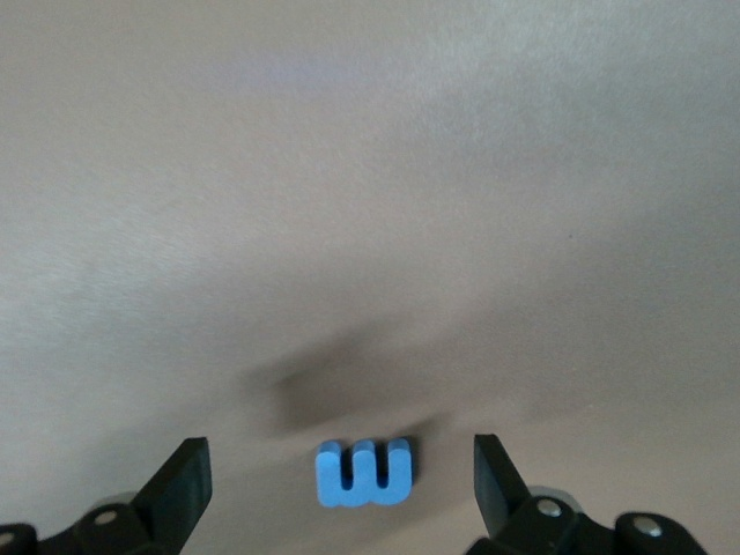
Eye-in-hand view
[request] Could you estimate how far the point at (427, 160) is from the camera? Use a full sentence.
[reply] The estimated depth of the point at (427, 160) from the camera is 16.0cm.
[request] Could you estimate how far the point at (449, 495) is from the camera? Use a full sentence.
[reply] The estimated depth of the point at (449, 495) from the camera is 18.3cm.
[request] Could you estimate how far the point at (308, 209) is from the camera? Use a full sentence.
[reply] The estimated depth of the point at (308, 209) from the camera is 16.3cm.
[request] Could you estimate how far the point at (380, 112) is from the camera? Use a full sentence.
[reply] The estimated depth of the point at (380, 112) from the camera is 15.7cm.
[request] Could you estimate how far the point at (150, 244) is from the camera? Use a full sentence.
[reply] The estimated depth of the point at (150, 244) from the camera is 16.4cm.
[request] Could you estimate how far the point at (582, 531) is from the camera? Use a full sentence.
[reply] The estimated depth of the point at (582, 531) from the camera is 10.0cm.
